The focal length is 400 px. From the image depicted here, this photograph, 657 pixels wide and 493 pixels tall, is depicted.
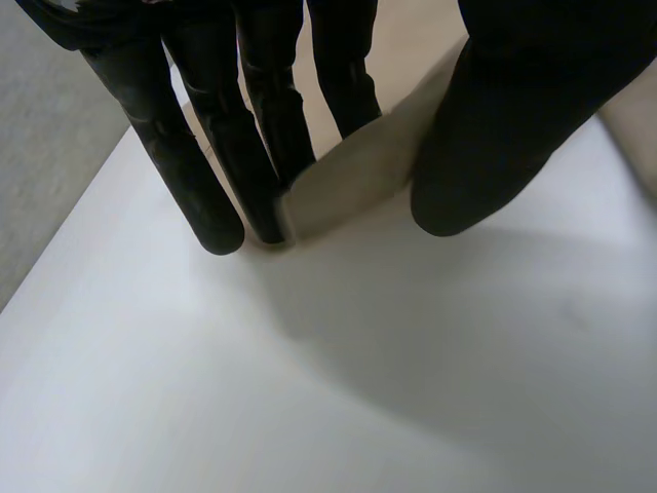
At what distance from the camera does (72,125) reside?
460 mm

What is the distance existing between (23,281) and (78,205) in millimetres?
101

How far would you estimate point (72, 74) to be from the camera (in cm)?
45.4

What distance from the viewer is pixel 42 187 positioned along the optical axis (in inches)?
17.59

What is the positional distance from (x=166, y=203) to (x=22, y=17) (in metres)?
0.28

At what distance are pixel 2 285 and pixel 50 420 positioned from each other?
22.6 cm

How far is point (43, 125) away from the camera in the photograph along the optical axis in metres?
0.44

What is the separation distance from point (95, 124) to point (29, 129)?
67 millimetres

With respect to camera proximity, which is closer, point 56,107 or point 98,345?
point 98,345

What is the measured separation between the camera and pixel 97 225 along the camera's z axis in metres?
0.41

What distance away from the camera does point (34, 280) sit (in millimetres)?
426

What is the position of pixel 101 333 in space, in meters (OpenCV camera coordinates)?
(-0.176, 0.064, 0.308)

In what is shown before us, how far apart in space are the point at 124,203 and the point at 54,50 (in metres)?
0.21

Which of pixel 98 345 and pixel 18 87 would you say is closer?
pixel 98 345

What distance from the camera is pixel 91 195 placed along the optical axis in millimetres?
456

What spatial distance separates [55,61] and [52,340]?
310mm

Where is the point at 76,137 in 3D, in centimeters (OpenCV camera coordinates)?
(-29.4, -13.1, 46.4)

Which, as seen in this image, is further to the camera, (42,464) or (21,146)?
(21,146)

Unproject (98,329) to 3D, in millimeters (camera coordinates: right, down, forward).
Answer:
(-181, 62, 313)

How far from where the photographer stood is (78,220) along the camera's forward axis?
0.44 meters

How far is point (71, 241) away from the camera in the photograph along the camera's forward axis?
1.384 ft
